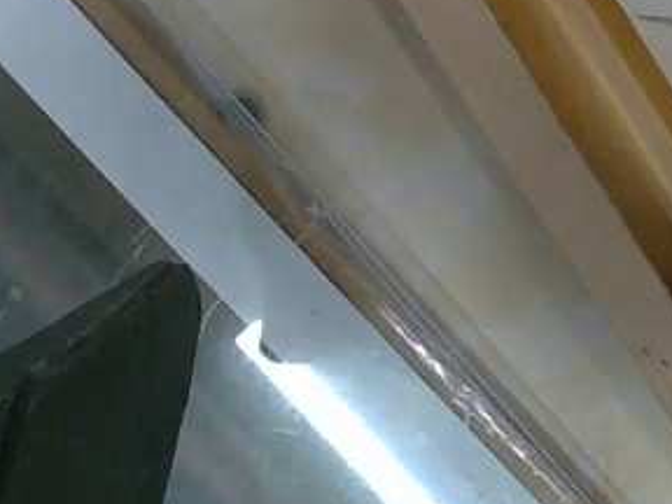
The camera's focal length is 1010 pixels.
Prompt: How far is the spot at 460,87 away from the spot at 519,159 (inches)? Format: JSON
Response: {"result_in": 0.6}

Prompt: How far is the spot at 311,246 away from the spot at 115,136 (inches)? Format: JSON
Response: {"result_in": 1.5}

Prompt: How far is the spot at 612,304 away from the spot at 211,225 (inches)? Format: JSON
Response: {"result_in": 2.7}

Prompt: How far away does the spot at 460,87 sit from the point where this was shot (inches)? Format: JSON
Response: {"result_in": 6.3}

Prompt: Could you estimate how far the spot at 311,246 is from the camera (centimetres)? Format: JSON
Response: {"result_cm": 17.6}

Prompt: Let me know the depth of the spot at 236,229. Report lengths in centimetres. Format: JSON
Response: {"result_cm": 17.6}

